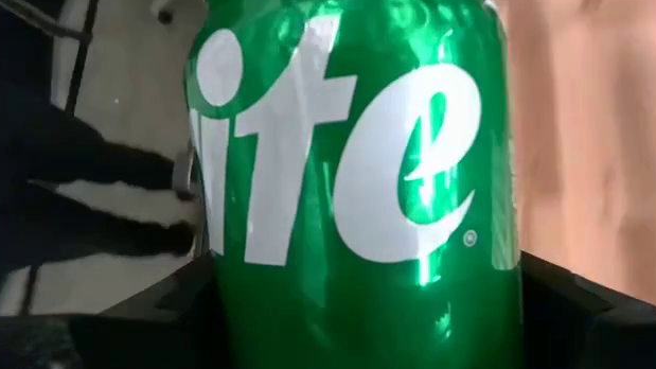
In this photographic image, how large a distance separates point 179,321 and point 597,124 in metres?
0.427

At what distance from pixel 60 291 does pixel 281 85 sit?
200.3cm

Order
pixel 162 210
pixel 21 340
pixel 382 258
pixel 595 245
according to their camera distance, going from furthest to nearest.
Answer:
pixel 162 210 → pixel 595 245 → pixel 382 258 → pixel 21 340

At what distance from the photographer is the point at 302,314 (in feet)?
0.208

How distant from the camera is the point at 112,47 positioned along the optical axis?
5.932ft

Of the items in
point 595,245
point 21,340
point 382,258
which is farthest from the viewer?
point 595,245

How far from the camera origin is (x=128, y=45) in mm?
1782

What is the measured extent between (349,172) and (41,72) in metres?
2.115

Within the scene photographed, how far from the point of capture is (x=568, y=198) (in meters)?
0.339

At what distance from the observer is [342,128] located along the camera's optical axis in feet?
0.198

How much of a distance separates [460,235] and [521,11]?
445mm

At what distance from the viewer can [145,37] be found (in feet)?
5.778

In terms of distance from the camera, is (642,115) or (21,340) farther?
(642,115)

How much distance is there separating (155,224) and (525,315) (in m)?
1.226

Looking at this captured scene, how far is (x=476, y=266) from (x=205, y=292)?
0.052m

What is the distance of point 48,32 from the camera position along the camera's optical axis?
5.490 feet

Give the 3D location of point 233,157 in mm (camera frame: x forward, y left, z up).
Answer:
(66, 18, 5)

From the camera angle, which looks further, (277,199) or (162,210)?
(162,210)

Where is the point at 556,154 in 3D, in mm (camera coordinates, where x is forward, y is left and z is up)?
(351, -241, 32)

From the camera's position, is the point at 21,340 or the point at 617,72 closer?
the point at 21,340

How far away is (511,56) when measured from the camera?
0.386m

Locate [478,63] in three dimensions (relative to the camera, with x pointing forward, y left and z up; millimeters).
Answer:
(62, -28, 22)

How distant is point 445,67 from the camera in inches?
2.35
